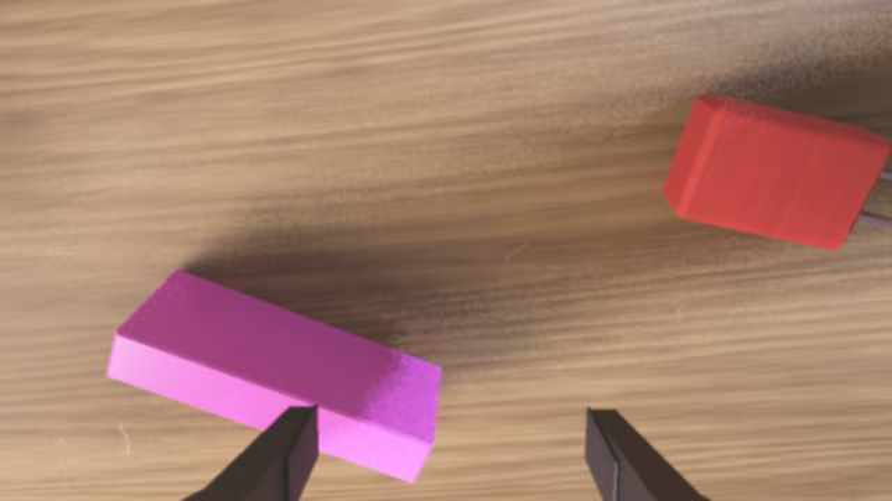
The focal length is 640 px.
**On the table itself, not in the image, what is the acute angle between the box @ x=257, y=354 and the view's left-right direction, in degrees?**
22 deg

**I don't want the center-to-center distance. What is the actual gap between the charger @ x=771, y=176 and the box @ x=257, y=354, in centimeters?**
9.1 cm

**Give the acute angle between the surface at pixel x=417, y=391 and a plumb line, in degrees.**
0 deg

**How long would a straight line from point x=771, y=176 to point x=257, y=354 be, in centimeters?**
15.0 cm

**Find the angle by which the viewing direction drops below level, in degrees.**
66 deg

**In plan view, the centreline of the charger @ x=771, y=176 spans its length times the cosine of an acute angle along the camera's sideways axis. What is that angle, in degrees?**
12 deg

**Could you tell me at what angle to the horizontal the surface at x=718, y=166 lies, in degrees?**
0 deg

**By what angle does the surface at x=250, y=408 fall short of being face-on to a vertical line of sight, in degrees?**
0 deg

